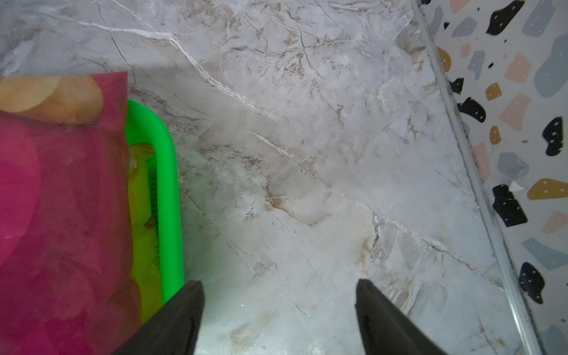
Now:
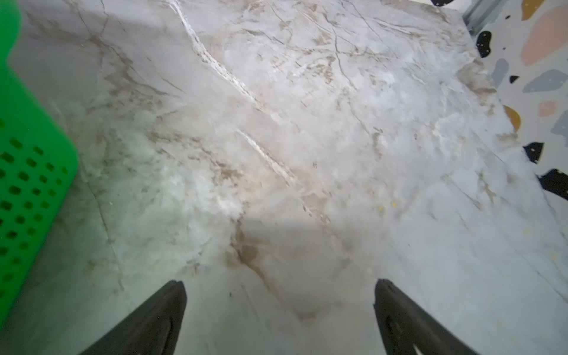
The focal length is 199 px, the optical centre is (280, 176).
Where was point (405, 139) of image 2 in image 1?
[358, 107]
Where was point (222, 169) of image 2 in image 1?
[248, 160]
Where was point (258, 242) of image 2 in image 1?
[280, 195]
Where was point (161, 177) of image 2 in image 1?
[216, 174]
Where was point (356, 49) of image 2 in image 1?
[317, 40]
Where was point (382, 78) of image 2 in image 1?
[339, 62]
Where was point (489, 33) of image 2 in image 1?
out of view
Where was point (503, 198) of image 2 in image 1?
[422, 133]
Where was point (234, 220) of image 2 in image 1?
[264, 187]
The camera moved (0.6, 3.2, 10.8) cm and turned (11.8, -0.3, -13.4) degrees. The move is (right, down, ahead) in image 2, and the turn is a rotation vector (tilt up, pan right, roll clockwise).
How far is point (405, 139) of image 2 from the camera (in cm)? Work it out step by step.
Match in image 1: (358, 107)
Lens distortion: small
Corrected for the turn = (358, 107) rotated by (-11.8, 0.3, 13.4) degrees = (365, 169)
Shift in x = 365 - 405 = -40 px
Pixels from centre = 365 - 280 = 85 px
Depth = (focal length * move right - pixels from centre * move ahead) / shift = (199 * 0.6 - 85 * 10.8) / (-40) = (119.4 - 918) / (-40) = -798.6 / (-40) = 20.0 cm
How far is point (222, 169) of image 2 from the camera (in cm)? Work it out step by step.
Match in image 1: (248, 160)
Lens distortion: small
Corrected for the turn = (248, 160) rotated by (-11.8, 0.3, 13.4) degrees = (249, 194)
Shift in x = 249 - 222 = 27 px
Pixels from centre = 249 - 280 = -31 px
Depth = (focal length * move right - pixels from centre * move ahead) / shift = (199 * 0.6 - (-31) * 10.8) / 27 = (119.4 - (-334.8)) / 27 = 454.2 / 27 = 16.8 cm
